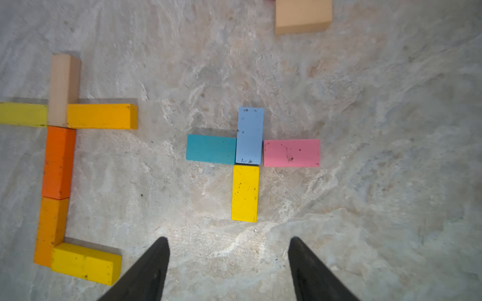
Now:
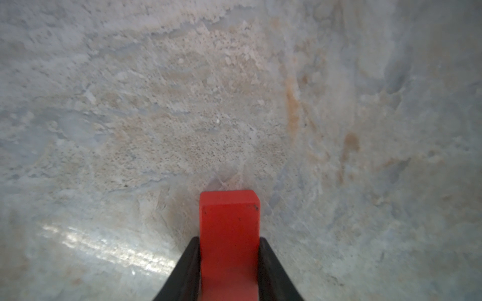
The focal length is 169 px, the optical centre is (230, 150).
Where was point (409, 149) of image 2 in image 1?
out of view
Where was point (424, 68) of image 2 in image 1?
out of view
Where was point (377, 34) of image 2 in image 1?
out of view
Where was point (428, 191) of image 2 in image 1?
out of view
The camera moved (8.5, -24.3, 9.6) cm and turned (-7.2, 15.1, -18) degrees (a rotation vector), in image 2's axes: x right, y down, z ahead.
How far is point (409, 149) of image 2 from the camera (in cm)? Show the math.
Same point in image 1: out of view, so can't triangulate
Depth ≈ 11.1 cm
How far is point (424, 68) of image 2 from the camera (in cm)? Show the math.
Same point in image 1: out of view, so can't triangulate
Depth ≈ 10.5 cm
